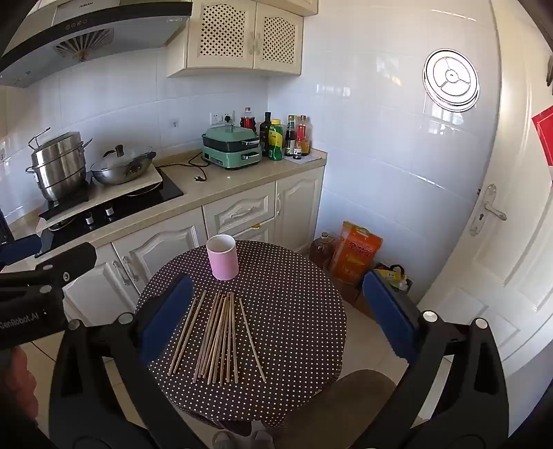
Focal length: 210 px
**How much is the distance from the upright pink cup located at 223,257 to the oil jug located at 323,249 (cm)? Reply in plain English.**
A straight line from the upright pink cup located at 223,257 to the oil jug located at 323,249 would be 103.4 centimeters long.

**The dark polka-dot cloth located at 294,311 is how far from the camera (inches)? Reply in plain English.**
From the lens, the dark polka-dot cloth located at 294,311 is about 19.3 inches away.

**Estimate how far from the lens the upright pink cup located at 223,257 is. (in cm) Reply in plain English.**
The upright pink cup located at 223,257 appears at a camera distance of 54.4 centimeters.

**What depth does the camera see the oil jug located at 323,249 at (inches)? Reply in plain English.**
Measured from the camera, the oil jug located at 323,249 is 57.4 inches away.

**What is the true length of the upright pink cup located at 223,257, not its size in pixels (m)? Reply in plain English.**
The object referred to as the upright pink cup located at 223,257 is roughly 0.135 meters long.

